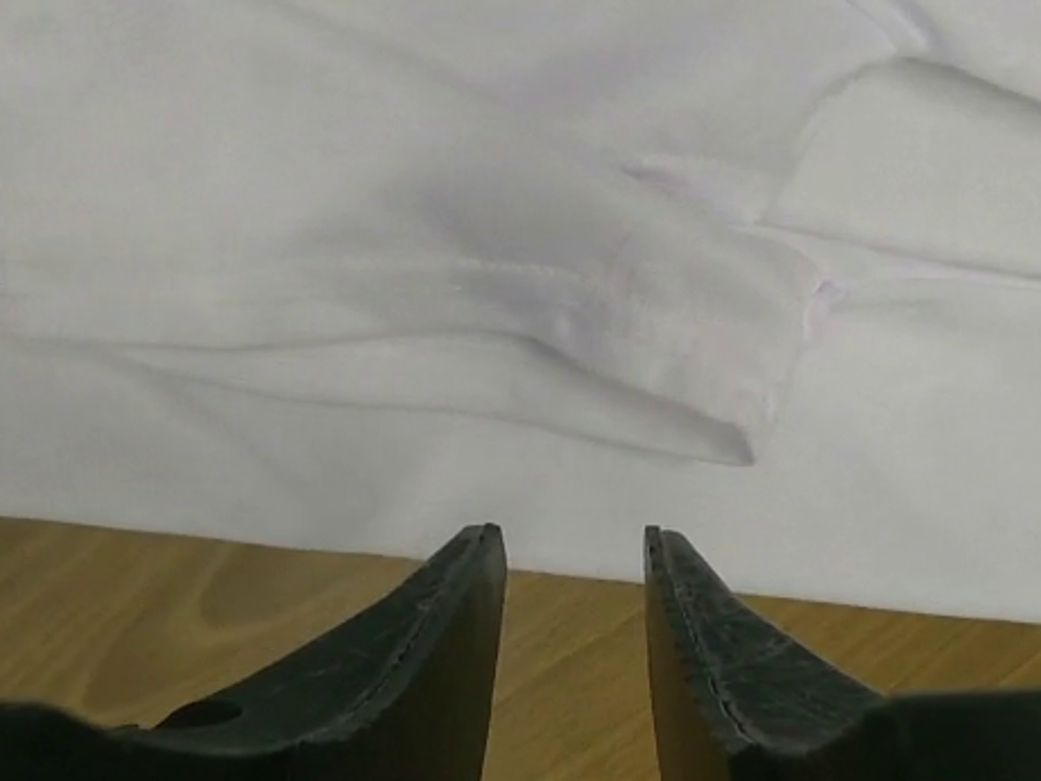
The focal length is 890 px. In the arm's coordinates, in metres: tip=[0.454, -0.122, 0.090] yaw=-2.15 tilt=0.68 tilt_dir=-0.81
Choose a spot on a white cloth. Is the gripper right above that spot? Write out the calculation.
White cloth: at (216, 141)
Where the gripper would land: (530, 452)
Gap right in the picture ≈ -0.063 m
Gap up in the picture ≈ 0.071 m
Picture right, in the arm's axes = (cos(yaw), sin(yaw)) = (cos(-2.15), sin(-2.15)) = (-0.547, -0.837)
Picture up, in the arm's axes = (-sin(yaw), cos(yaw)) = (0.837, -0.547)
Move = gap right × picture right + gap up × picture up = -0.063 × (-0.547, -0.837) + 0.071 × (0.837, -0.547) = (0.094, 0.014) m
New position = tip + move = (0.454, -0.122) + (0.094, 0.014) = (0.548, -0.108) m
Length of the move = √(0.094² + 0.014²) = 0.095 m
Lined up (within 0.02 m)? 0.095 ≥ 0.02, so no
